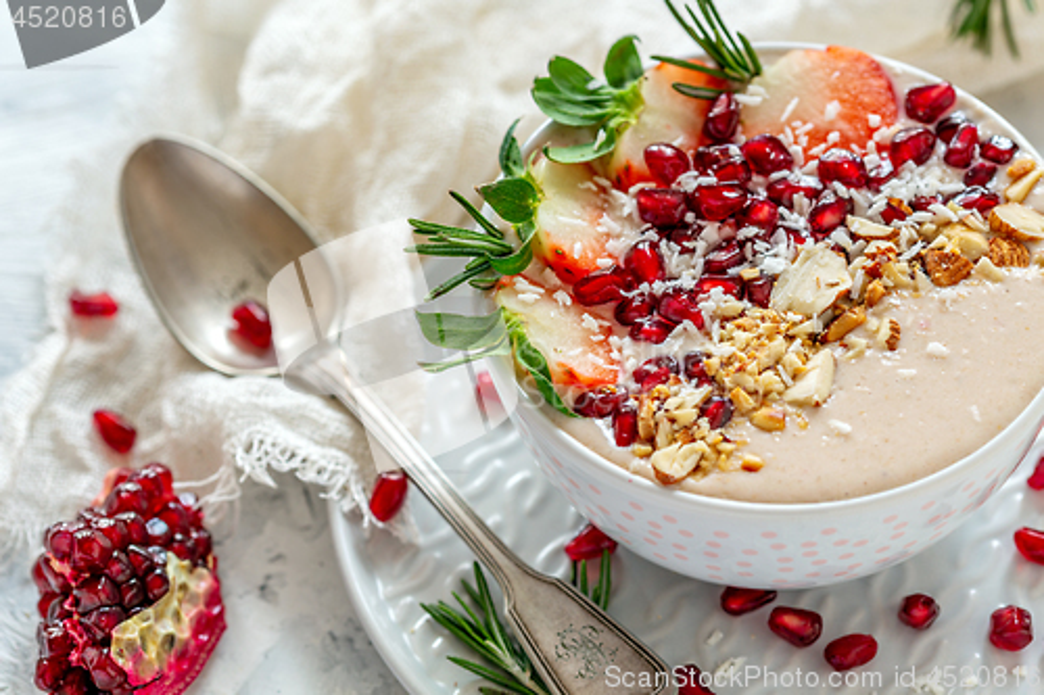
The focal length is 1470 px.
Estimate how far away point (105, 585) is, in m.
0.319
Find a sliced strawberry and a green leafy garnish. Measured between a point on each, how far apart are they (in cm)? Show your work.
Sliced strawberry: pixel (821, 94), depth ≈ 31.9 cm
Green leafy garnish: pixel (489, 345), depth ≈ 29.5 cm
Difference in the image plane ≈ 9.0 cm
Depth difference = 31.9 − 29.5 = 2.4 cm
Total distance = √(difference in the image plane² + depth difference²) = √(9.0² + 2.4²) = 9.3 cm
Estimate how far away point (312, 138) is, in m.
0.395
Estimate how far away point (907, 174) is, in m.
0.306
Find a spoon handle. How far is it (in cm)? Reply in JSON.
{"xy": [527, 591], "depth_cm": 31.2}
